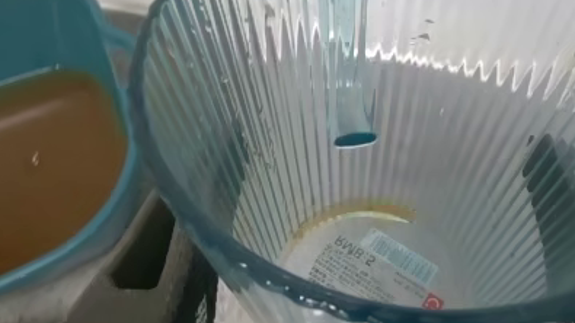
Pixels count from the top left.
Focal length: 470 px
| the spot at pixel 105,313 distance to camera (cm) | 7.6 |
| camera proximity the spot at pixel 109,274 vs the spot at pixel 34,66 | spot at pixel 109,274 |
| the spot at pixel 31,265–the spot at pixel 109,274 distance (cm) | 18.0 |
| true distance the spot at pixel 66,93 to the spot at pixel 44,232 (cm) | 10.7 |
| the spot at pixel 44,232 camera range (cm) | 32.9 |
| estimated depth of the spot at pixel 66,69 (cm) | 37.0 |
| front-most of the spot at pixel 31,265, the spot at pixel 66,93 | spot at pixel 31,265 |
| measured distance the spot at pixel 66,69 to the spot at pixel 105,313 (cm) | 33.5 |
